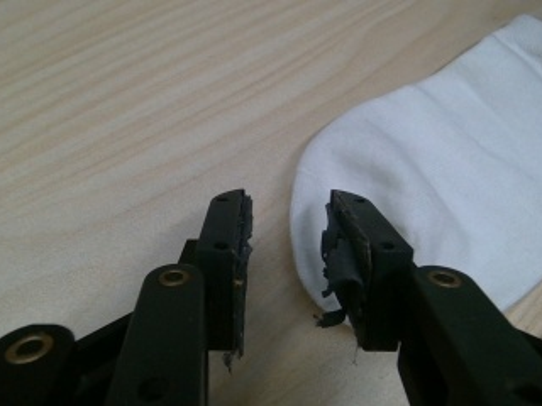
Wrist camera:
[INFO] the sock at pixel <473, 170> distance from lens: 0.141 m
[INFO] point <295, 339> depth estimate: 0.105 m
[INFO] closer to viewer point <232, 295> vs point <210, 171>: point <232, 295>
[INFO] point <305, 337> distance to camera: 0.106 m
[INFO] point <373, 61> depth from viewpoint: 0.159 m
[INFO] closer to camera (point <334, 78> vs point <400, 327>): point <400, 327>
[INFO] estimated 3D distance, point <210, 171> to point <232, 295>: 0.062 m
